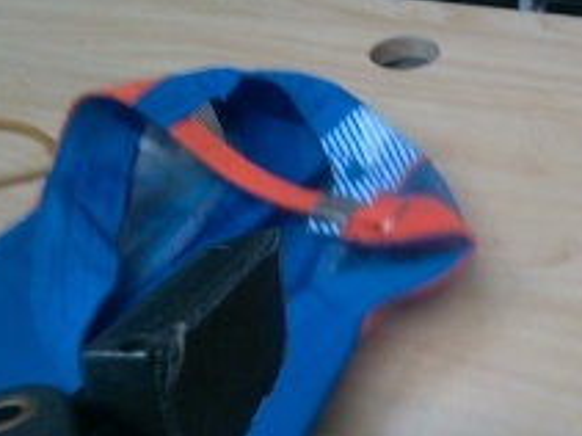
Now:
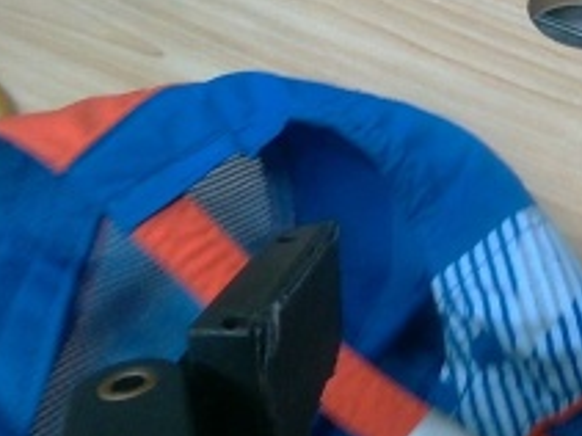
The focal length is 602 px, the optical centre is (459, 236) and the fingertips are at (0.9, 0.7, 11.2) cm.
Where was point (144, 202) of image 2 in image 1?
[176, 113]
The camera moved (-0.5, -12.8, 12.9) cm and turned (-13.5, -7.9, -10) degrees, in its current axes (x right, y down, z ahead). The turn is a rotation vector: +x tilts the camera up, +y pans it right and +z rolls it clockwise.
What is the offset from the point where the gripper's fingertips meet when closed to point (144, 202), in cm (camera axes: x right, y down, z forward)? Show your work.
In image 1: (176, 113)
Lens distortion: small
Without the rotation = (176, 113) rotated by (13.5, 7.9, 10) degrees = (290, -77)
Disparity in y = -77 - 202 = -279 px
Pixels from centre = -77 - 236 = -313 px
Depth = (focal length * move down - pixels from centre * move ahead) / disparity = (602 * (-12.8) - (-313) * 12.9) / (-279) = (-7705.6 - (-4037.7)) / (-279) = -3667.9 / (-279) = 13.1 cm
Right of the camera = (x - centre x) * depth / focal length = (144 - 459) * 13.1 / 602 = -6.9 cm
Down from the camera = (y - centre y) * depth / focal length = (202 - 236) * 13.1 / 602 = -0.7 cm
Offset = (right, down, depth) - fingertips = (-6.9, -0.7, 13.1) - (0.9, 0.7, 11.2) = (-7.8, -1.4, 1.9) cm
If I closed now, would that point be between the fingertips? no
